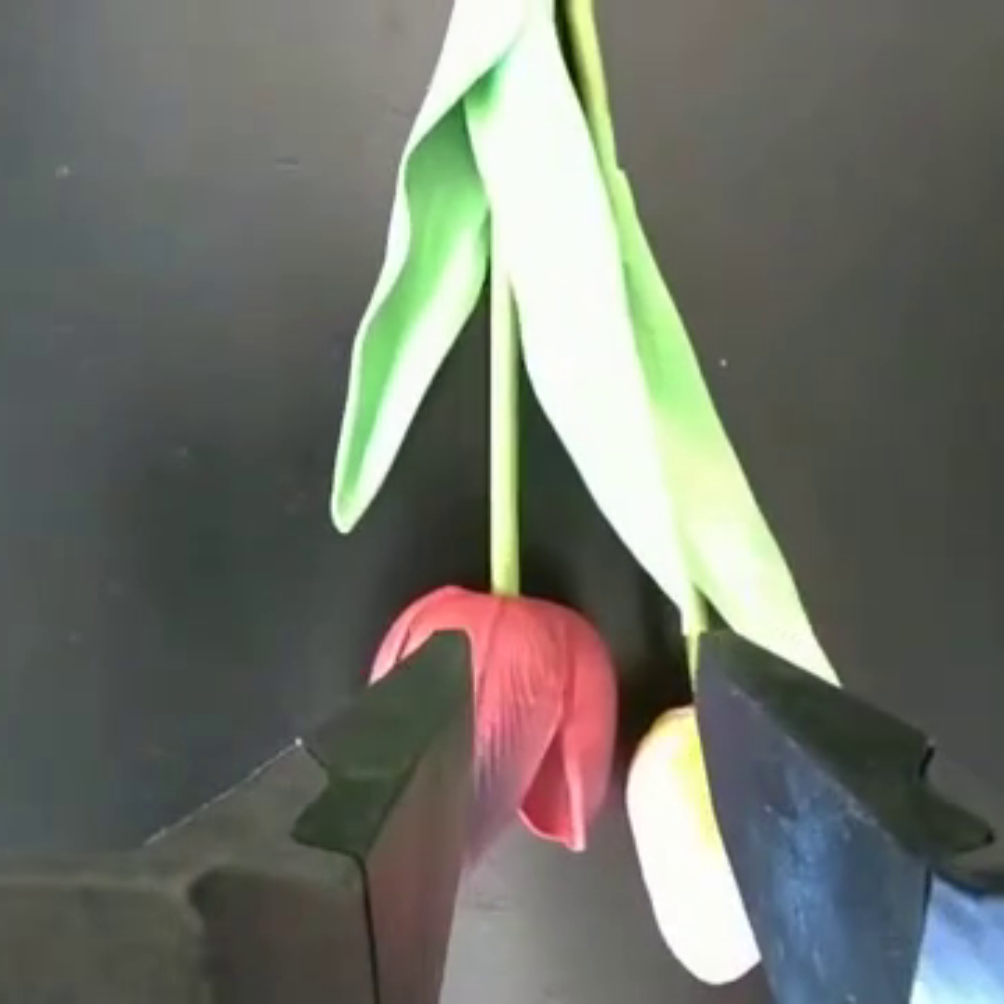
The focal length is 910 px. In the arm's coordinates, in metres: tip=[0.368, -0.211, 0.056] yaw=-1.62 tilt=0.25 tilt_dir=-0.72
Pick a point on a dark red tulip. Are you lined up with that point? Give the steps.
Dark red tulip: at (545, 684)
Spot straight below the gripper: (540, 599)
Gap right in the picture ≈ 0.000 m
Gap up in the picture ≈ -0.011 m
Picture right, in the arm's axes = (cos(yaw), sin(yaw)) = (cos(-1.62), sin(-1.62)) = (-0.049, -0.999)
Picture up, in the arm's axes = (-sin(yaw), cos(yaw)) = (0.999, -0.049)
Move = gap right × picture right + gap up × picture up = 0.000 × (-0.049, -0.999) + (-0.011) × (0.999, -0.049) = (-0.011, 0.001) m
Goal = tip + move = (0.368, -0.211) + (-0.011, 0.001) = (0.357, -0.210) m
Distance to move = √((-0.011)² + 0.001²) = 0.011 m
Lined up (within 0.02 m)? 0.011 < 0.02, so yes
